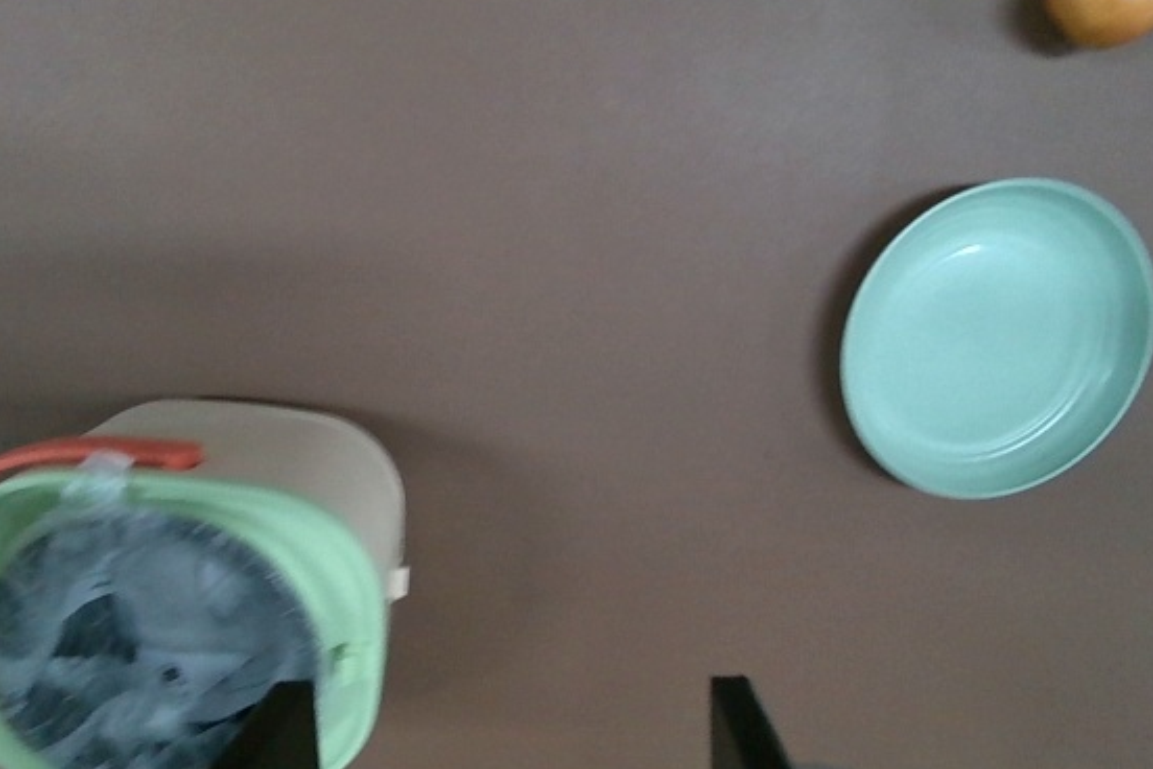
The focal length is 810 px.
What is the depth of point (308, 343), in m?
0.481
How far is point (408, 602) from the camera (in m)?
0.534
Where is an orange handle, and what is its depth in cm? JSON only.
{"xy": [159, 454], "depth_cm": 33.7}
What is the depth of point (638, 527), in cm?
53.2
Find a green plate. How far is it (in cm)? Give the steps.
Location: (1001, 329)
Edge pixels: (877, 460), (1121, 216)
Span in pixels = √((1121 - 877)² + (460 - 216)²) = 345 px
Real span ≈ 20.3 cm
Distance from the camera = focal length × real span / span in pixels = 810 × 20.3 / 345 = 47.7 cm
